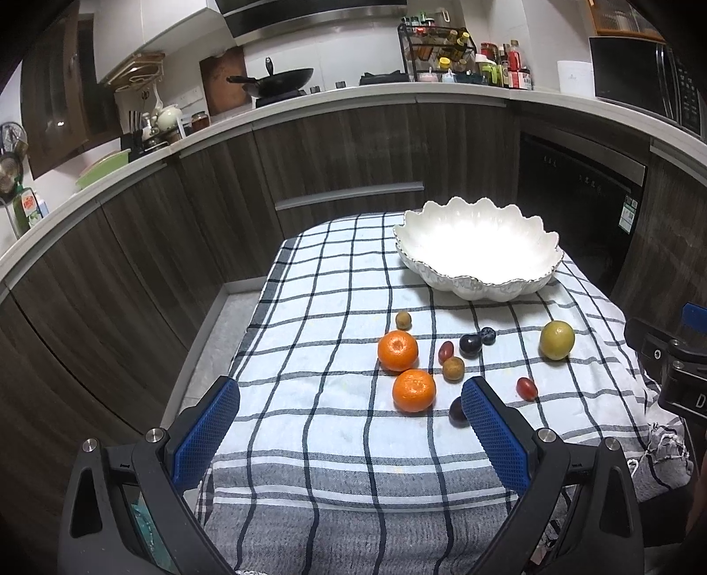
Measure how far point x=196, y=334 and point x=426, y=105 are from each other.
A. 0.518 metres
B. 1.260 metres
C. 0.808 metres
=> B
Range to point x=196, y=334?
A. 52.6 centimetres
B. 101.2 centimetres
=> B
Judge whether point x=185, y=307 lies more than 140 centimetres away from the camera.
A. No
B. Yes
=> A
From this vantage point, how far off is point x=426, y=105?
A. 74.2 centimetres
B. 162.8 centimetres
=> A
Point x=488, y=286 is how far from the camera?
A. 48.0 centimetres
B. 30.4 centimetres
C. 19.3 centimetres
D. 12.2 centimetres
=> B
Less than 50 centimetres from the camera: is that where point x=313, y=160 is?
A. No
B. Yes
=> A
